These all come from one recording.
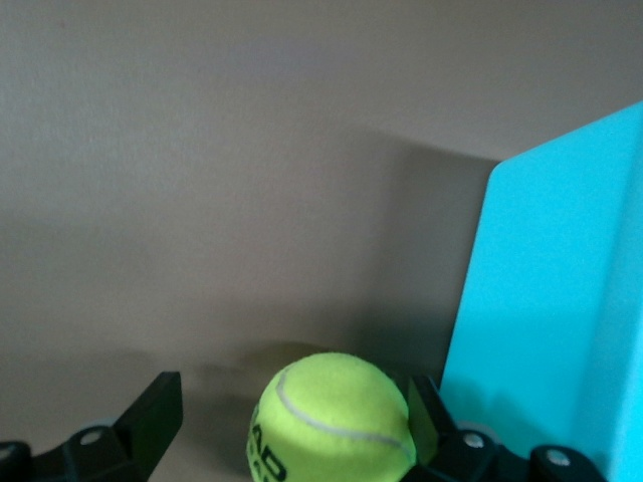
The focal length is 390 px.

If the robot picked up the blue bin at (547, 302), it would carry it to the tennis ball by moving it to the left in the frame.
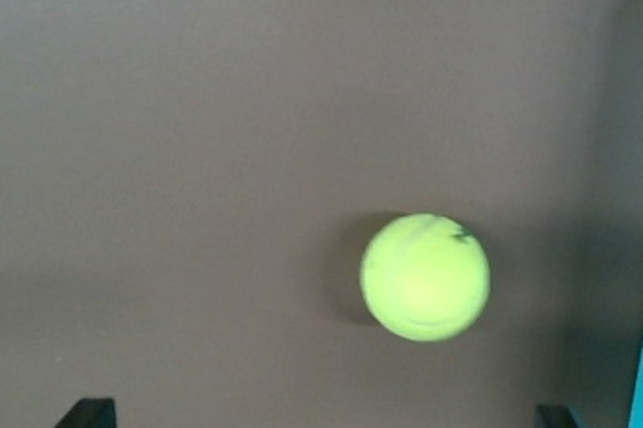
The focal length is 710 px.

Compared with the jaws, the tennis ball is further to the right in the image.
